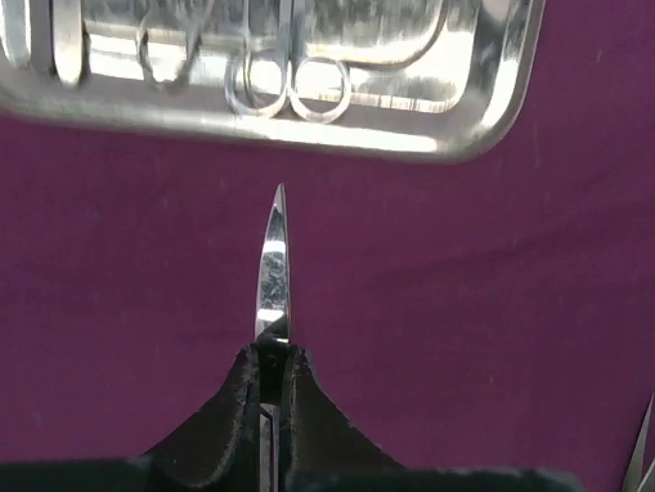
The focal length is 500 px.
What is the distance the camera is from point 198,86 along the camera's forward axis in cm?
22.2

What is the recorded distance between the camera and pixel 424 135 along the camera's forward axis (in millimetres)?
232

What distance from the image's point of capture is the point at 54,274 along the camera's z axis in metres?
0.235

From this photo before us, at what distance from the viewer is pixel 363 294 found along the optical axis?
0.247 metres

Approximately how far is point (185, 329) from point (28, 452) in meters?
0.112

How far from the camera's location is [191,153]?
8.98 inches

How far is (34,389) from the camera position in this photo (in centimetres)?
24.6

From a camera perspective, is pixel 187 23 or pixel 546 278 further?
pixel 546 278

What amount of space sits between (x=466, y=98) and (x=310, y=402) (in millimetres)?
176

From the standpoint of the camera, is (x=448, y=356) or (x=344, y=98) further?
(x=448, y=356)

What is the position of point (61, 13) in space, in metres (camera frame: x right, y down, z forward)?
(-0.113, -0.098, 0.212)

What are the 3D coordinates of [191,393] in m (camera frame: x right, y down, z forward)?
(-0.070, 0.076, 0.252)

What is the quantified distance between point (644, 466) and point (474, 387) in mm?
109

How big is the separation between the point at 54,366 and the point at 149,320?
2.21 inches

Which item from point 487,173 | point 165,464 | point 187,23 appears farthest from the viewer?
point 487,173

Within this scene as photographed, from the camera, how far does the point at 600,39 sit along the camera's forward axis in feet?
0.751

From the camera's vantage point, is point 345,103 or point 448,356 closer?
point 345,103

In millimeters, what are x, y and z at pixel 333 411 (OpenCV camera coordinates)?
(1, 32, 94)

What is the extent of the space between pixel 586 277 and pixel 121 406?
0.244 meters

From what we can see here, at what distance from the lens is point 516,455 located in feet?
0.886

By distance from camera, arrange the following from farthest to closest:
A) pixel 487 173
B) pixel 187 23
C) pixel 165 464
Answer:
1. pixel 487 173
2. pixel 187 23
3. pixel 165 464

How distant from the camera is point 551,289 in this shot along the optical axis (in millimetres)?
252

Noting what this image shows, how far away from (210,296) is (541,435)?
191 mm
